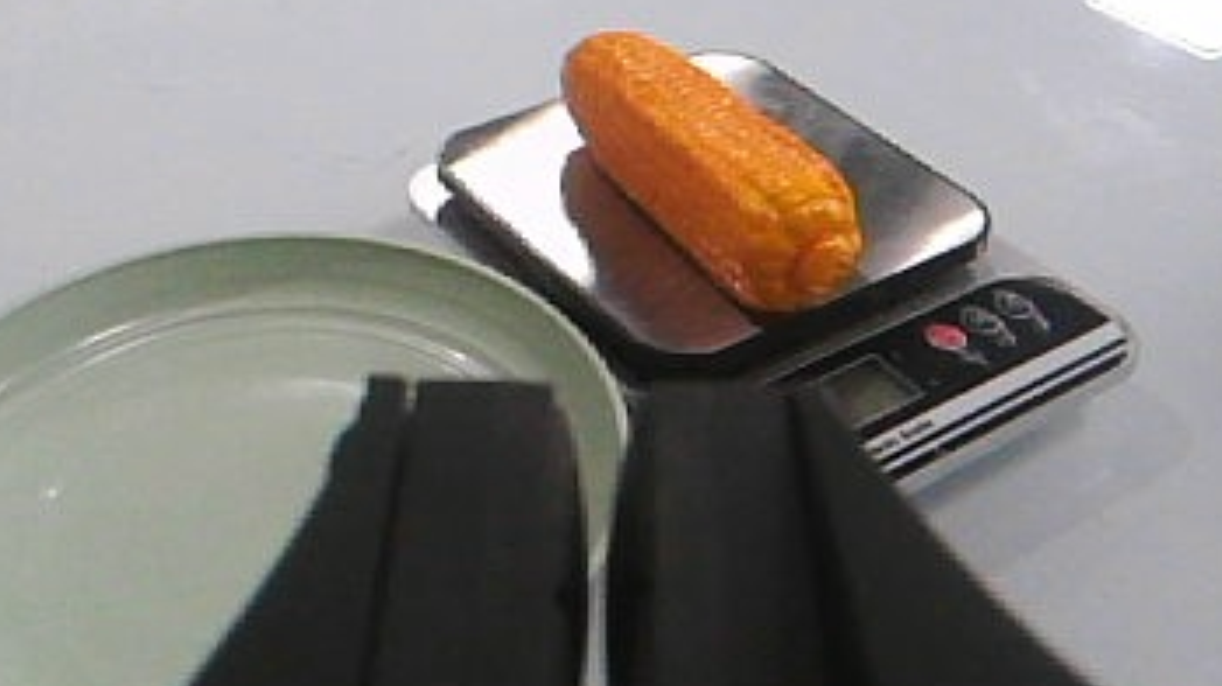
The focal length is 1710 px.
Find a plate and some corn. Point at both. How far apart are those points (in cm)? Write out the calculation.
Plate: pixel (82, 495), depth ≈ 45.7 cm
Corn: pixel (719, 176), depth ≈ 48.6 cm
Difference across the image ≈ 19.0 cm
Depth difference = 48.6 - 45.7 = 2.9 cm
Straight-line distance = √(difference across the image² + depth difference²) = √(19.0² + 2.9²) = 19.2 cm
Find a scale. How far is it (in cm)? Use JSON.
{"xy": [954, 344], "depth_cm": 50.1}
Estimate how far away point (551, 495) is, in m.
0.10
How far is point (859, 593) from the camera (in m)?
0.08
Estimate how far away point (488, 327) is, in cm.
50.7
